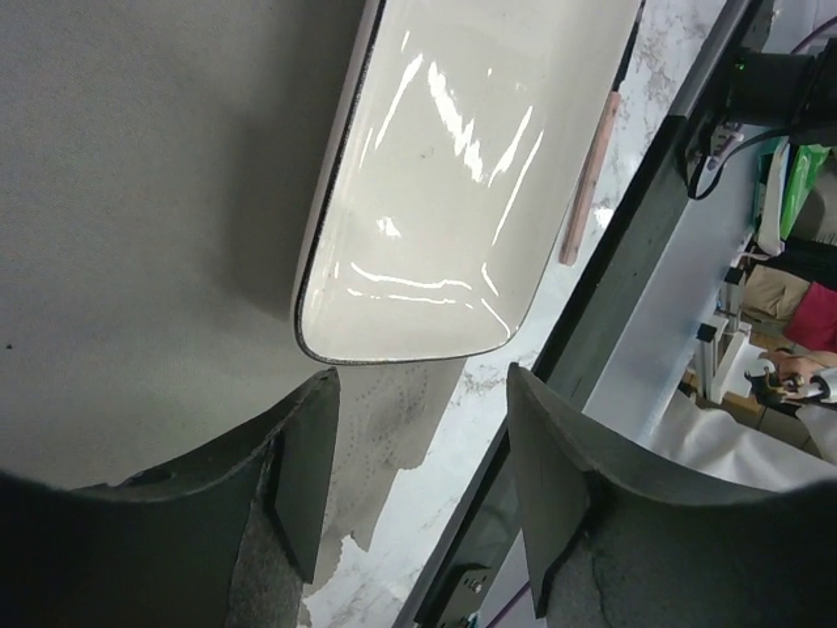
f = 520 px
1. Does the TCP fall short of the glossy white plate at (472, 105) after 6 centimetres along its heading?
yes
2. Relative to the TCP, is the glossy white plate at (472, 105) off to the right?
yes
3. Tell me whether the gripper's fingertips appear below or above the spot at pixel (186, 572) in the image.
above
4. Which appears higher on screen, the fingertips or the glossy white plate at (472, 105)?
the glossy white plate at (472, 105)
